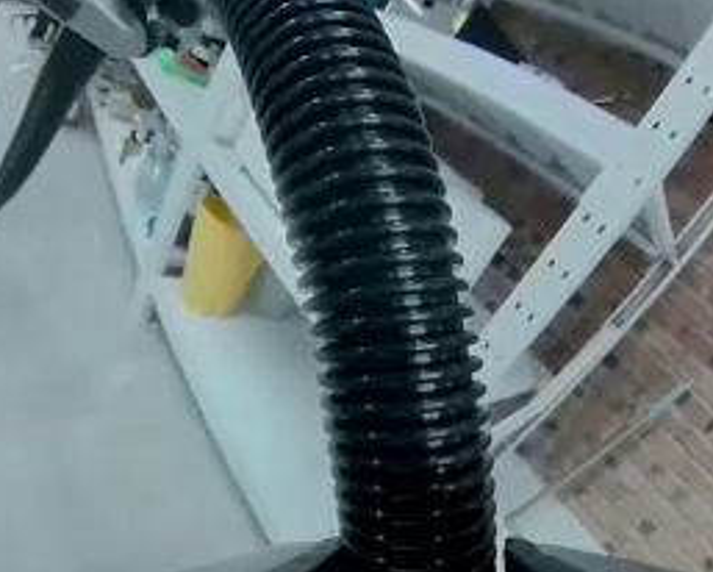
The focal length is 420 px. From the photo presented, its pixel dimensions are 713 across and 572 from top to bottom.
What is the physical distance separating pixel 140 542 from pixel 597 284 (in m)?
1.22

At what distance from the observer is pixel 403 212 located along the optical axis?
0.10 meters

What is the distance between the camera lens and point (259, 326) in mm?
1269

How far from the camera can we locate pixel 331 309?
0.10 metres

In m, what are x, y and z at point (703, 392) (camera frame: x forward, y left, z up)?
(0.757, -0.801, -0.232)

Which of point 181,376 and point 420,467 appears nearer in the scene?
point 420,467

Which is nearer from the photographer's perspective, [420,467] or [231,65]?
[420,467]

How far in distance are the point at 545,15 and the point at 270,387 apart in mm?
1331

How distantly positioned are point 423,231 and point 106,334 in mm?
1331

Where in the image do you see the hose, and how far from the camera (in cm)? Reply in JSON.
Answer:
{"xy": [398, 398], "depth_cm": 9.1}

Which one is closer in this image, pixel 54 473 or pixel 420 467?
pixel 420 467

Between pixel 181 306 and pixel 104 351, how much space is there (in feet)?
0.85

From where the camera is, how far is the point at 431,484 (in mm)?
88

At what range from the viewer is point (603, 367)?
93.7 cm

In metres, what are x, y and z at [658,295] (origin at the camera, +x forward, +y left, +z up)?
(0.861, -0.724, -0.007)

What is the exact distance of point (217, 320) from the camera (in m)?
1.20

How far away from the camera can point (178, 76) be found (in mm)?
1630

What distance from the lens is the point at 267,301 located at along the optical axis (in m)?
1.29
